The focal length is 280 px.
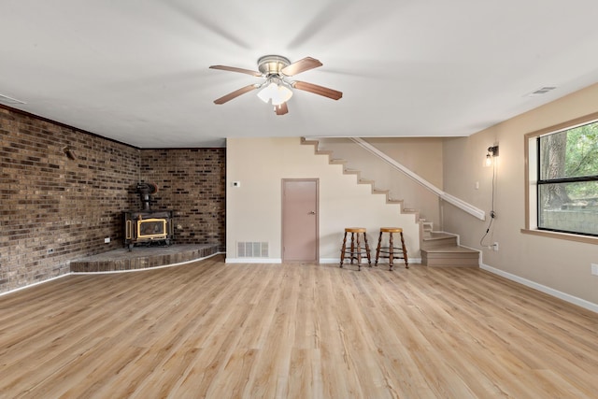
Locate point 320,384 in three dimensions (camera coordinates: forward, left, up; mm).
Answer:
(1905, -148, -1244)

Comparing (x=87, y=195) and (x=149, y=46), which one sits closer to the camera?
(x=149, y=46)

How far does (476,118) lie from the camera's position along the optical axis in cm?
436

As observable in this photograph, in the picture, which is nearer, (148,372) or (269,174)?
(148,372)

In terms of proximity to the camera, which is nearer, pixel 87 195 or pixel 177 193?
pixel 87 195

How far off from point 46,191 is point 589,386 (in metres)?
6.43

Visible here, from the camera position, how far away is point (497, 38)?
2.19 m

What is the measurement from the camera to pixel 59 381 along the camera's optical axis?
1942 mm

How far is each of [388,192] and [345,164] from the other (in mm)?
1157

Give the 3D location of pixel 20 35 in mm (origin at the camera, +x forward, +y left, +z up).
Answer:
(2111, 2078, 1225)

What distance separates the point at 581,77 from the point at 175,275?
230 inches

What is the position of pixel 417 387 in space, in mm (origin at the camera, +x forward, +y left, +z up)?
(1873, -781, -1241)

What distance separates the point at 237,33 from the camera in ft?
6.94

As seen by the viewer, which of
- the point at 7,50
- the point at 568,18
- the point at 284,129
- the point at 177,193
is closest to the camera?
the point at 568,18

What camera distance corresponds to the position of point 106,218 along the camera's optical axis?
561 cm

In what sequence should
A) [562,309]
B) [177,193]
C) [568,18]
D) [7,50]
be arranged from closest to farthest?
[568,18] < [7,50] < [562,309] < [177,193]

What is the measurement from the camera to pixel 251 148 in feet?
18.8

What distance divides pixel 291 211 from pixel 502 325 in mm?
3762

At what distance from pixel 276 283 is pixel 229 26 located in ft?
11.0

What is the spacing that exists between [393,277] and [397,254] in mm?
1059

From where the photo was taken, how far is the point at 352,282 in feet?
14.2

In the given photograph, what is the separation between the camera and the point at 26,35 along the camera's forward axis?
2123mm

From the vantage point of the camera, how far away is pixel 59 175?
4.55 meters
